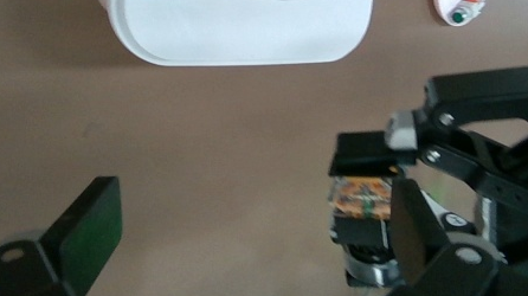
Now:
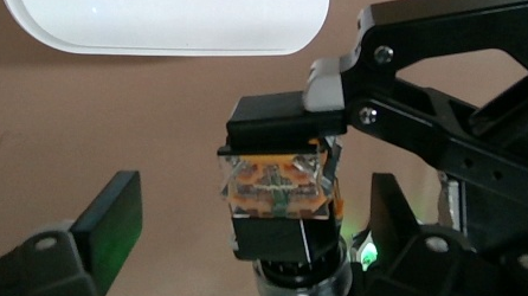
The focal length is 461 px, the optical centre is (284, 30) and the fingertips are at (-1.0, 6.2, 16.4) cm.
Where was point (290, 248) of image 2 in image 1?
[372, 237]
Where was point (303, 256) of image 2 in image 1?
[381, 243]
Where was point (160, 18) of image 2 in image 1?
[231, 34]
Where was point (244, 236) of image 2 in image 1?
[341, 228]
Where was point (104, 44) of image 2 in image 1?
[188, 58]
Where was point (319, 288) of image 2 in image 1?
[389, 264]
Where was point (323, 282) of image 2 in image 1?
[392, 261]
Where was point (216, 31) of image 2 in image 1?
[275, 43]
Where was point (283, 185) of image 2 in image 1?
[371, 196]
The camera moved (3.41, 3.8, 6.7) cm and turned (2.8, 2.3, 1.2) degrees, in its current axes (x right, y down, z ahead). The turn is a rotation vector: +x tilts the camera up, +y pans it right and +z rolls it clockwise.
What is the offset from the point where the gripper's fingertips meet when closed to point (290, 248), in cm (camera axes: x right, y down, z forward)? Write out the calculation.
In image 1: (372, 237)
Lens distortion: small
With the camera's turn undone = (372, 237) rotated by (-2.8, -2.3, -1.2) degrees = (359, 261)
Shift in x = 359 - 290 = 69 px
Pixels from centre = 359 - 284 = 75 px
Depth = (focal length * move right - pixels from centre * move ahead) / shift = (461 * 3.41 - 75 * 6.7) / 69 = (1572.01 - 502.5) / 69 = 1069.51 / 69 = 15.5 cm
Right of the camera = (x - centre x) * depth / focal length = (290 - 284) * 15.5 / 461 = 0.2 cm
Down from the camera = (y - centre y) * depth / focal length = (248 - 30) * 15.5 / 461 = 7.3 cm
Offset = (right, down, depth) - fingertips = (0.2, 7.3, 15.5) - (-1.0, 6.2, 16.4) = (1.2, 1.1, -0.9) cm
Between the fingers? maybe
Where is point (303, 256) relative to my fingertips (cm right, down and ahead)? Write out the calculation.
In image 1: (381, 243)
Lens distortion: small
With the camera's turn undone = (381, 243) rotated by (-2.8, -2.3, -1.2) degrees = (369, 267)
Shift in x = 369 - 303 = 66 px
Pixels from centre = 369 - 284 = 85 px
Depth = (focal length * move right - pixels from centre * move ahead) / shift = (461 * 3.41 - 85 * 6.7) / 66 = (1572.01 - 569.5) / 66 = 1002.51 / 66 = 15.2 cm
Right of the camera = (x - centre x) * depth / focal length = (303 - 284) * 15.2 / 461 = 0.6 cm
Down from the camera = (y - centre y) * depth / focal length = (256 - 30) * 15.2 / 461 = 7.5 cm
Offset = (right, down, depth) - fingertips = (0.6, 7.5, 15.2) - (-1.0, 6.2, 16.4) = (1.6, 1.3, -1.2) cm
Between the fingers? maybe
